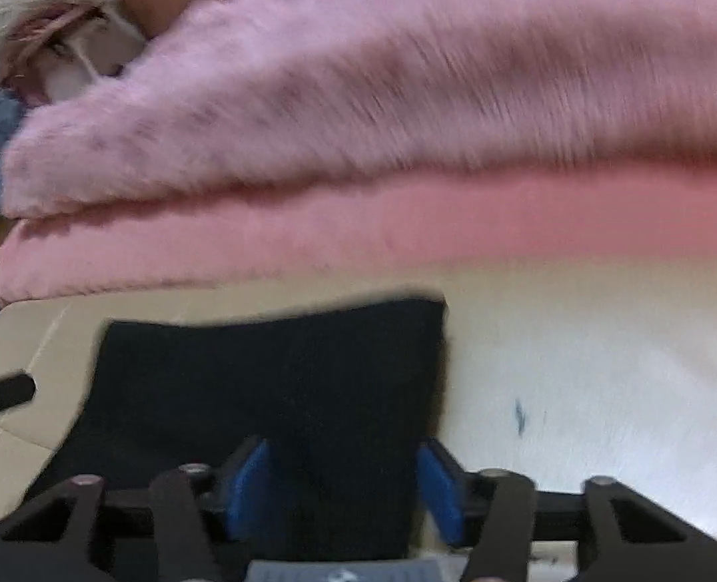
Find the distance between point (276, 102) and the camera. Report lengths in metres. About 0.319 meters
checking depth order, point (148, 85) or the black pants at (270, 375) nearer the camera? The black pants at (270, 375)
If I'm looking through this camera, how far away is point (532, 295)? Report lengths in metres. About 0.255 meters
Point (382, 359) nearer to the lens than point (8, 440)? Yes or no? Yes
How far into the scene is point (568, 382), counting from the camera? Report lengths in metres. About 0.212 meters
